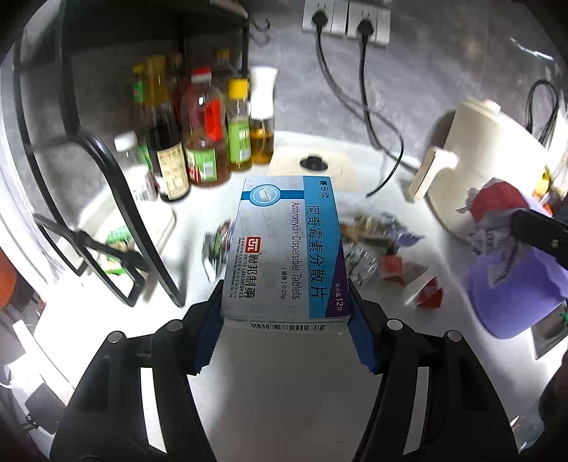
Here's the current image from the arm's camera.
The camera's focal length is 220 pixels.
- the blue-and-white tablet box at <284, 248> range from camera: 12 centimeters
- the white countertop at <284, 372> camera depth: 18 centimeters
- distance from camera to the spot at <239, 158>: 41 centimeters
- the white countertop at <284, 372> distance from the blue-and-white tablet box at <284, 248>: 14 centimeters
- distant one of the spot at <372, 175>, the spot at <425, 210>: the spot at <372, 175>
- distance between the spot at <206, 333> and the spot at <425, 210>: 46 centimeters
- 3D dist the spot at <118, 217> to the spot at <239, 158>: 25 centimeters
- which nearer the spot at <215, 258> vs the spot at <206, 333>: the spot at <206, 333>
